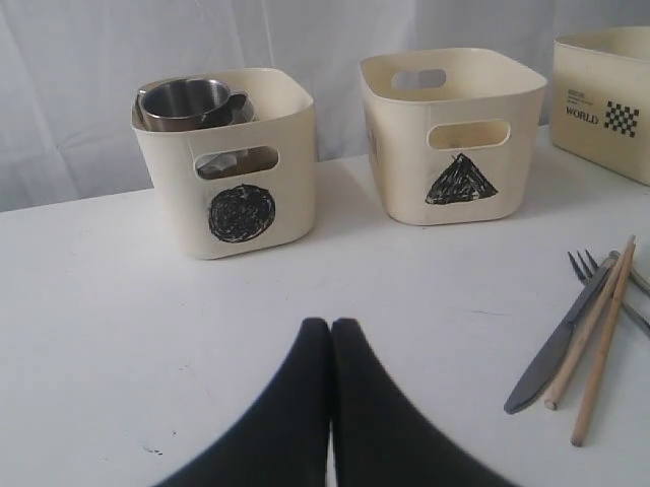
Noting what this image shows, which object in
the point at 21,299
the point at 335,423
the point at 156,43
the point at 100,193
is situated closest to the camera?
the point at 335,423

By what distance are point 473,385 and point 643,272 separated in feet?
0.712

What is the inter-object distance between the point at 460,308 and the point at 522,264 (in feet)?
0.311

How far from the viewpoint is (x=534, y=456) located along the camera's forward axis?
300mm

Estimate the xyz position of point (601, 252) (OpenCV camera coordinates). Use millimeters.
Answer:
(267, 30, 485)

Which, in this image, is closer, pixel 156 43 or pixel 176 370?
pixel 176 370

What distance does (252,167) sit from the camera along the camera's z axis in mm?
482

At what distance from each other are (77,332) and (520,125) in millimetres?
445

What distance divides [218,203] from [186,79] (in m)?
0.136

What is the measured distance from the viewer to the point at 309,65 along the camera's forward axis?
74.2 centimetres

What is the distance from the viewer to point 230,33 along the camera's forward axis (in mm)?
701

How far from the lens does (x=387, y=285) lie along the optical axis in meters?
0.462

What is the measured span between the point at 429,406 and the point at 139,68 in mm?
593

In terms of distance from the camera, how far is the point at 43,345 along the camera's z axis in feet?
1.390

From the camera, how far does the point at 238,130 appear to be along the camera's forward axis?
17.66 inches

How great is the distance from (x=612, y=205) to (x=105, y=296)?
21.38 inches

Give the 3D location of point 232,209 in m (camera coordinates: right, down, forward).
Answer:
(-0.090, -0.011, 0.491)

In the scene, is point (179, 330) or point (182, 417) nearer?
point (182, 417)

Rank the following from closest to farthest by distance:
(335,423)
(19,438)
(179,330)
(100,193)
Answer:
1. (335,423)
2. (19,438)
3. (179,330)
4. (100,193)

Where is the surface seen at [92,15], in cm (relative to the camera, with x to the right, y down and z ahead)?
(-30.2, -26.9, 66.1)

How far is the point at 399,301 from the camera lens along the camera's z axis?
1.442 feet

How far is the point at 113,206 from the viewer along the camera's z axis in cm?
66.1

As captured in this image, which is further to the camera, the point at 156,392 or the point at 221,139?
the point at 221,139
